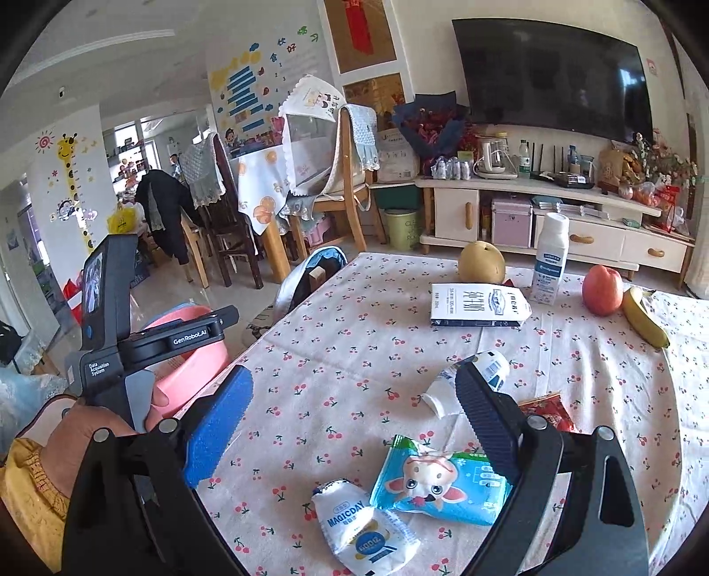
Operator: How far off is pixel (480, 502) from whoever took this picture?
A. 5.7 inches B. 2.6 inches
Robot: A
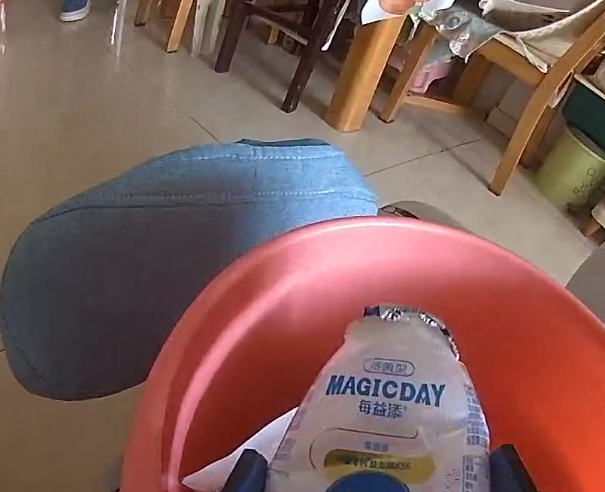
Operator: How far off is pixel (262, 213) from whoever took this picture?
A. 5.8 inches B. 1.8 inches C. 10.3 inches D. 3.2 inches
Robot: C
